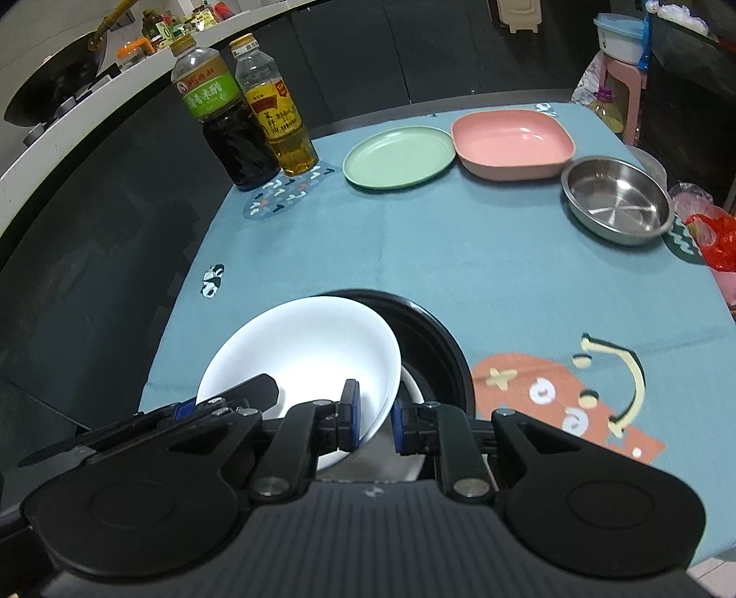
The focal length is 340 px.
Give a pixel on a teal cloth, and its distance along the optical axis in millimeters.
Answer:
(460, 258), 277 millimeters

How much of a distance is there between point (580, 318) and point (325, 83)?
1.47 metres

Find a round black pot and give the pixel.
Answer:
(428, 341)

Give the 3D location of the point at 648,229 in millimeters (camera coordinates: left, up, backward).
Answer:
(-256, 70, -232)

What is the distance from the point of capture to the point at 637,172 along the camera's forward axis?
0.819 ft

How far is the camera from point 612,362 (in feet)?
0.62

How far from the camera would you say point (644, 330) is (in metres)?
0.19

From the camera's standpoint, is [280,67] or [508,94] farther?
[508,94]

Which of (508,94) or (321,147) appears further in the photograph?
(508,94)

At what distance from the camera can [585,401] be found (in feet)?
0.60

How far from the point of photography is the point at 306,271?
1.047ft

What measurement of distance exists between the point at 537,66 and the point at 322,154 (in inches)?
51.32

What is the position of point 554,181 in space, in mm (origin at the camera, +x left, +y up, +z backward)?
(-189, 127, -299)

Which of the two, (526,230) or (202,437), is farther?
(526,230)

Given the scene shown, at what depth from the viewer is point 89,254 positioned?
1.068 feet

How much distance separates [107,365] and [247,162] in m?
0.33

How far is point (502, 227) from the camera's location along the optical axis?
0.28m

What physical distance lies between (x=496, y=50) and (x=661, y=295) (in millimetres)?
1395

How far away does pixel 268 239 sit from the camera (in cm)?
36.8
